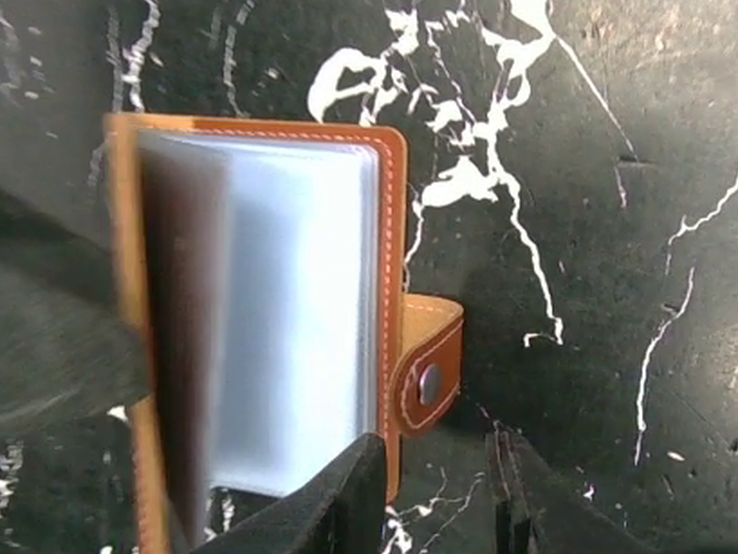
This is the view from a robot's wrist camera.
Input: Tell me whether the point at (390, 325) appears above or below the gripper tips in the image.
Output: Above.
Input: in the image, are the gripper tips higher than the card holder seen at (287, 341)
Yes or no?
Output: No.
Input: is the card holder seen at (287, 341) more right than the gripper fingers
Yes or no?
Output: No.
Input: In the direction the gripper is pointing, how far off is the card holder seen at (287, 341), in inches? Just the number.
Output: 0.2
